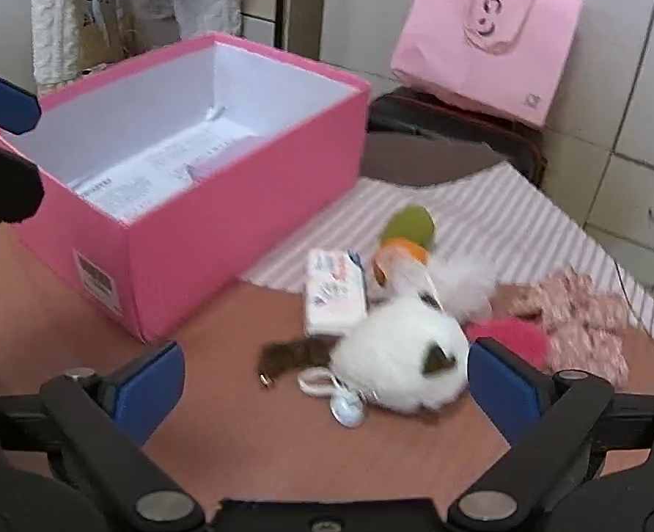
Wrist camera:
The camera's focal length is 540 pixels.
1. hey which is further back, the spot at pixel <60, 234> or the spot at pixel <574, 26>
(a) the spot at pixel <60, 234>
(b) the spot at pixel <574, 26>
b
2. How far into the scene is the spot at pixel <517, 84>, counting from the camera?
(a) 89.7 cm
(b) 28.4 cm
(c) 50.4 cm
a
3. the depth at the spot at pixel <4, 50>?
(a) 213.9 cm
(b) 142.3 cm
b
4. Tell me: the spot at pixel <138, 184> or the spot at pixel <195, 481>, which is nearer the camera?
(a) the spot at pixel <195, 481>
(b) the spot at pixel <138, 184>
a
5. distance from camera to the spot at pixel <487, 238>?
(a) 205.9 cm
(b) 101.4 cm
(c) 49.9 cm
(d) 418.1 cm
c
